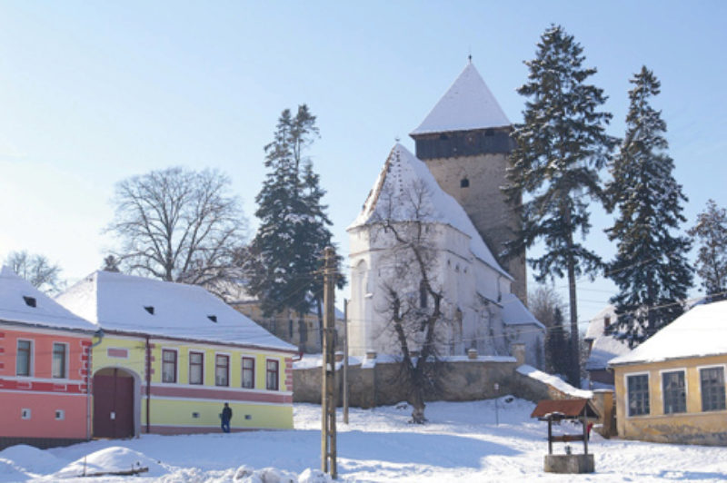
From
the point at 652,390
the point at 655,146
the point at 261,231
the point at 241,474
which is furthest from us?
the point at 261,231

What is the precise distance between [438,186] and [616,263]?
1481 centimetres

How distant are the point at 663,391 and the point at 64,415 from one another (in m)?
19.9

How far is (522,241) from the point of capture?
5219 cm

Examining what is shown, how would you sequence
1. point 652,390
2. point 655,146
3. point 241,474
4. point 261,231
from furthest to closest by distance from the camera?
point 261,231 → point 655,146 → point 652,390 → point 241,474

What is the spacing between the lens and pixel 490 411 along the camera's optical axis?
152ft

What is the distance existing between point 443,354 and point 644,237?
11.7 metres

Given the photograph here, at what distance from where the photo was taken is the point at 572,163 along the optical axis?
51125 mm

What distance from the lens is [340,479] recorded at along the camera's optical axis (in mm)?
24328

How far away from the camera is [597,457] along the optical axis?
30.1 m

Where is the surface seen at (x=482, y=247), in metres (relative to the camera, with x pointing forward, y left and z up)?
(64.88, -7.60, -0.38)

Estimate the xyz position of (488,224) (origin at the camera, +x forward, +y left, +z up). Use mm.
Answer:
(68188, -8416, 1132)

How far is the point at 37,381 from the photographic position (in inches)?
1225

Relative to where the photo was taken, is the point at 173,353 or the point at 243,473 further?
the point at 173,353

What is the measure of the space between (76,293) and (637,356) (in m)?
20.2

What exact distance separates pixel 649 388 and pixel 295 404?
19530 mm

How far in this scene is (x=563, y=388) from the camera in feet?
149

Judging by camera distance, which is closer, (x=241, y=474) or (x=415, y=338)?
(x=241, y=474)

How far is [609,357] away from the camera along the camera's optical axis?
77125mm

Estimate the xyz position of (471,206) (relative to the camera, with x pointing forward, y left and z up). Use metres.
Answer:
(68.12, -7.25, 2.35)

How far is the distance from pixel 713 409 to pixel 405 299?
19480 millimetres

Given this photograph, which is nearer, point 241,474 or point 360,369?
point 241,474

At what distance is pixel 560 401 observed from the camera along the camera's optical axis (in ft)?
94.7
